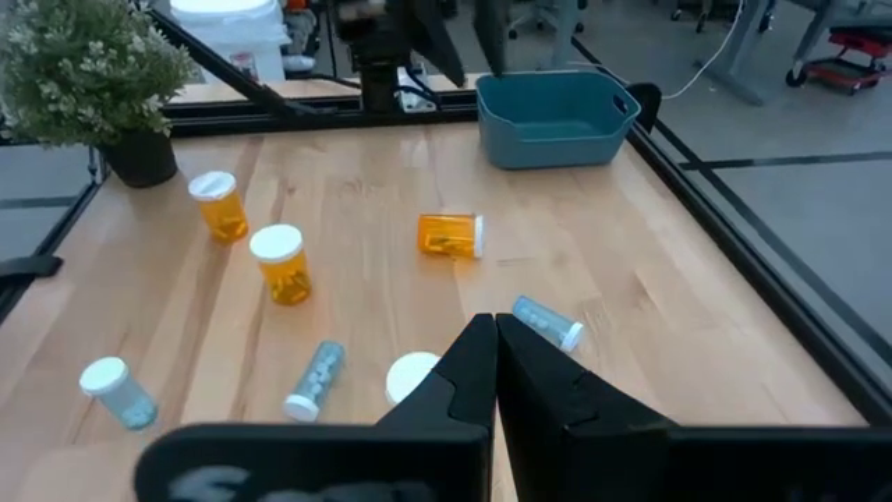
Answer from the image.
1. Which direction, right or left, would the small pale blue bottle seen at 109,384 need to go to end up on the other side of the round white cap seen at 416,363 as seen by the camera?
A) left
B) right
B)
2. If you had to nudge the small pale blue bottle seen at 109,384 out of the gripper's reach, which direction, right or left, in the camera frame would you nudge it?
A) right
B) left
B)
